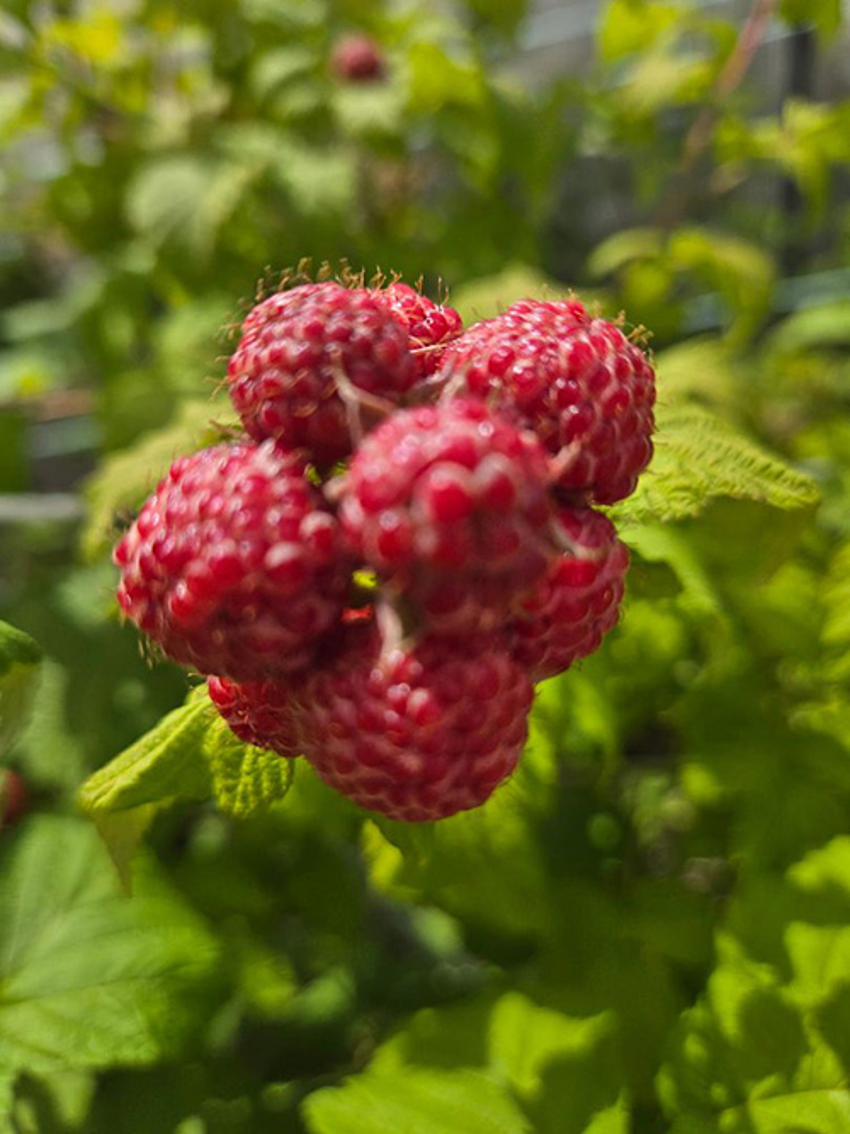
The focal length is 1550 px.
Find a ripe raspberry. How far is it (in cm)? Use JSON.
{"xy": [233, 563], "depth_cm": 11.5}
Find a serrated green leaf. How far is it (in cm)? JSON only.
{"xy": [709, 471], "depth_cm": 14.8}
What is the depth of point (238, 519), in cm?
11.5
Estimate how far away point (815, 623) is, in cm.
18.5
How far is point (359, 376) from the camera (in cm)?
12.2
